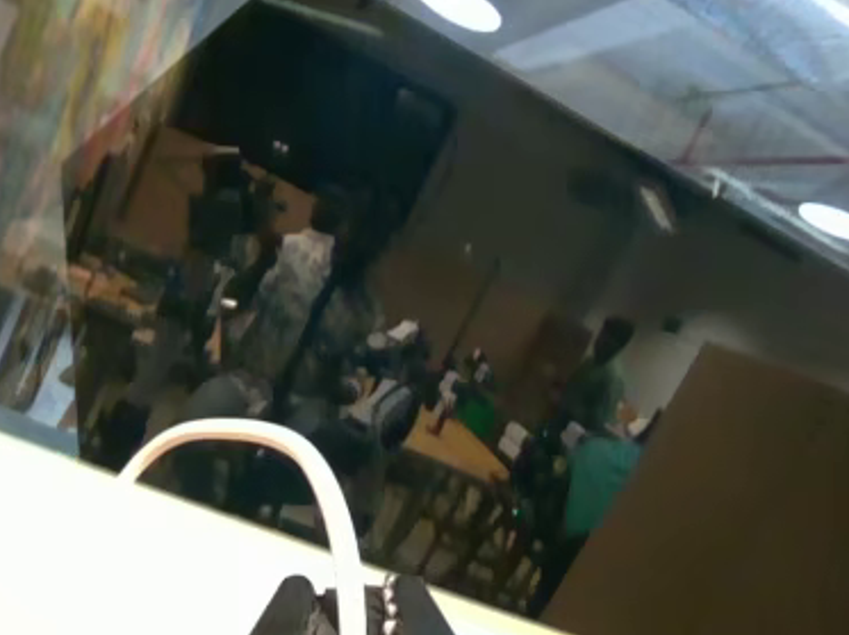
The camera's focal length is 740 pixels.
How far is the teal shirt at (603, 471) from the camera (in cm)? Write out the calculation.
Physical span ≈ 8.7 cm
Edge pixels: (597, 523), (608, 440)
Apparent span = √((608 − 597)² + (523 − 440)²) = 84 px
Distance from the camera = focal length × physical span / apparent span = 740 × 8.7 / 84 = 76.6 cm
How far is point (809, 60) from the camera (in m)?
2.559
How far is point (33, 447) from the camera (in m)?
0.618
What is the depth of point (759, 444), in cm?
75.4
